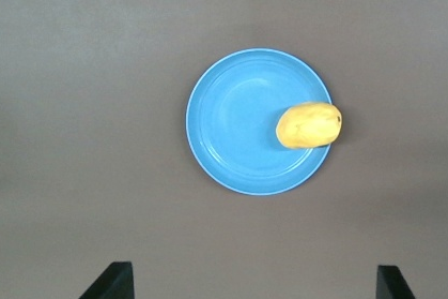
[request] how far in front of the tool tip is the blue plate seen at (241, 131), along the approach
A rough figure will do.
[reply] 16 inches.
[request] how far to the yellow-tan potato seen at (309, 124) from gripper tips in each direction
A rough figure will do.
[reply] Right by 2 inches, up by 1 inch, forward by 14 inches.
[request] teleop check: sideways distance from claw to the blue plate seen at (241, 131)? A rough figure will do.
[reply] Left by 2 inches.
